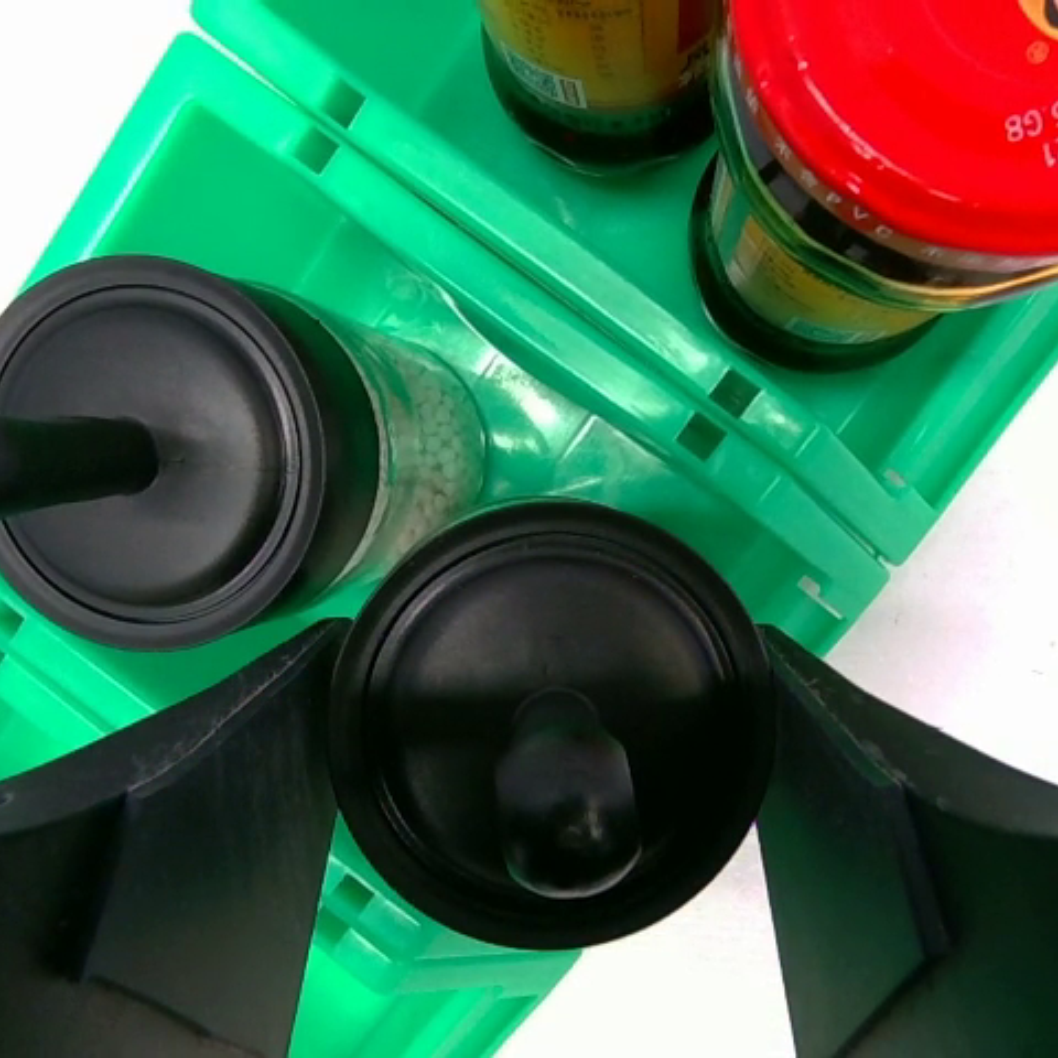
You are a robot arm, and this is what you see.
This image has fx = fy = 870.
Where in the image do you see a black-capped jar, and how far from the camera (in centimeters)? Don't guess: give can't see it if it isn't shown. x=547, y=750, 9.2 cm
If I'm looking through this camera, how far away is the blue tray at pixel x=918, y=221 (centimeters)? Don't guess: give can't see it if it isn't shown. can't see it
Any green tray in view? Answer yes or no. Yes.
